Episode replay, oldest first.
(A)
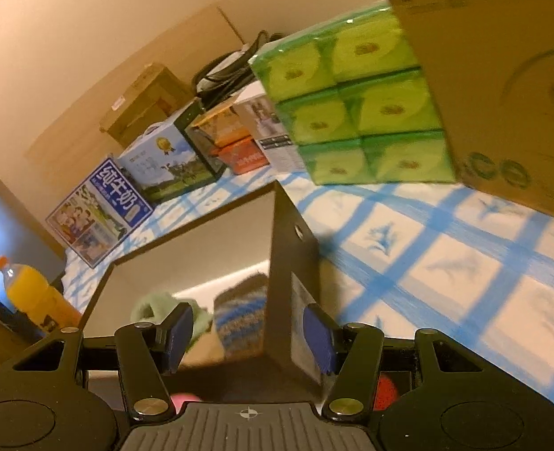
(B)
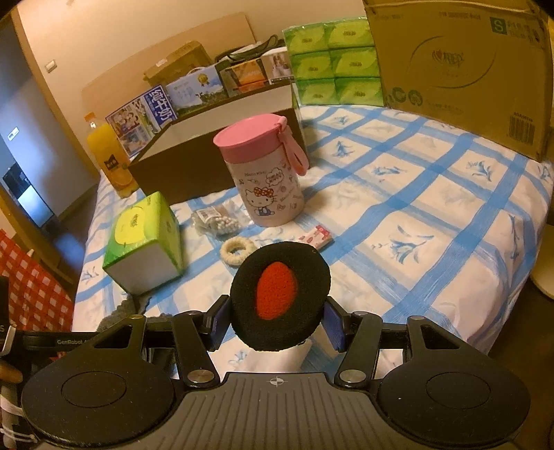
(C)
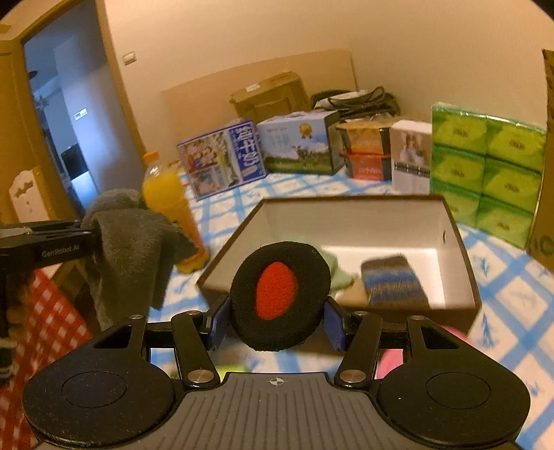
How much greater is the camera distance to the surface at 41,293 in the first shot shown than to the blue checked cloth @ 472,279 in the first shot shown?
8.3 inches
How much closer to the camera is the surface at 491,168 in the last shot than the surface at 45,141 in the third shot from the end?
39.9 inches
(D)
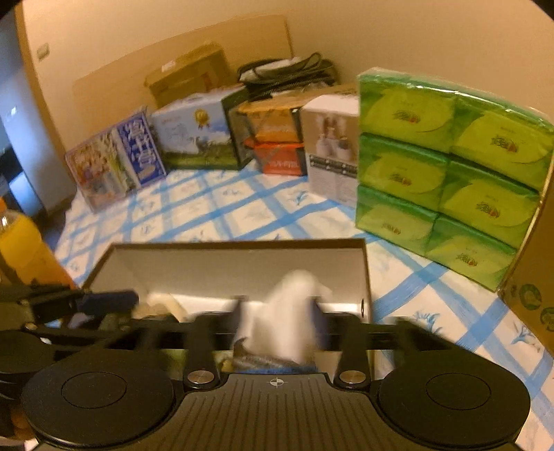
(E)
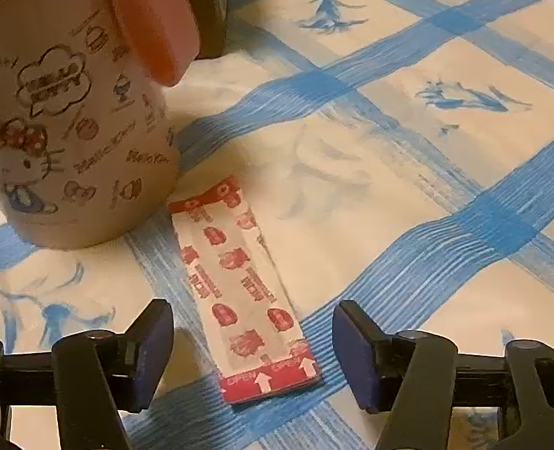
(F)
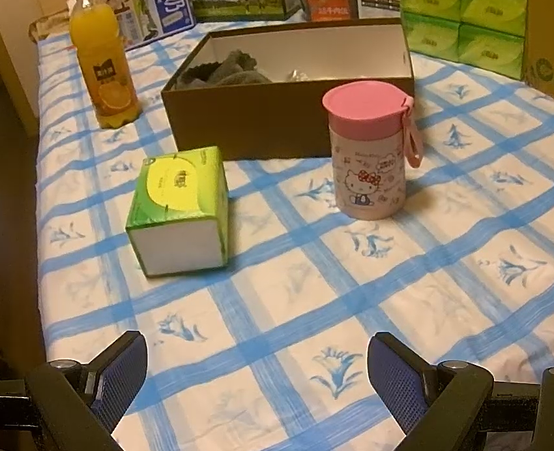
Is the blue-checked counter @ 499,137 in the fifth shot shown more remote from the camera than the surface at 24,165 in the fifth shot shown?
yes
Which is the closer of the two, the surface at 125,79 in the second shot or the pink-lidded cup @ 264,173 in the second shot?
the pink-lidded cup @ 264,173 in the second shot
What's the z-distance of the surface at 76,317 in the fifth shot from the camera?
7.0 inches
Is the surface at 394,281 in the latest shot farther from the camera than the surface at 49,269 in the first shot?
no
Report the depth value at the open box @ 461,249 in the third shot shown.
10.7 inches
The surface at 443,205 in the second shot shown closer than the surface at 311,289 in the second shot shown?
no
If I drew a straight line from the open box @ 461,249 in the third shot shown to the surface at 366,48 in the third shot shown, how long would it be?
64.2 inches
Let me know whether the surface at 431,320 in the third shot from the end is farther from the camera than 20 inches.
no
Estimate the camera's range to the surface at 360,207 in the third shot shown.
17.2 inches
